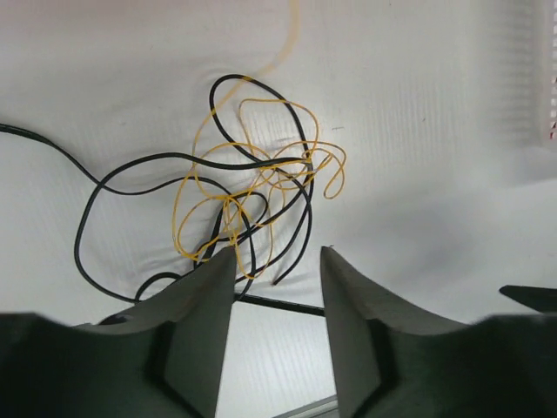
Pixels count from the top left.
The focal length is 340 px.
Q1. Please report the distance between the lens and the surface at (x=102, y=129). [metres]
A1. 0.252 m

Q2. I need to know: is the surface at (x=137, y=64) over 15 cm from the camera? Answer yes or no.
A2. Yes

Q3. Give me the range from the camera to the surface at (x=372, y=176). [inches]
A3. 12.2 in

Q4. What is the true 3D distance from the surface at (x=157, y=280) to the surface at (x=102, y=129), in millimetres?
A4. 127 mm

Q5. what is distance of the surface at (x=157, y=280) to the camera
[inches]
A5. 11.2 in

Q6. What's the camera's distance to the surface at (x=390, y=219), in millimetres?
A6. 326 mm

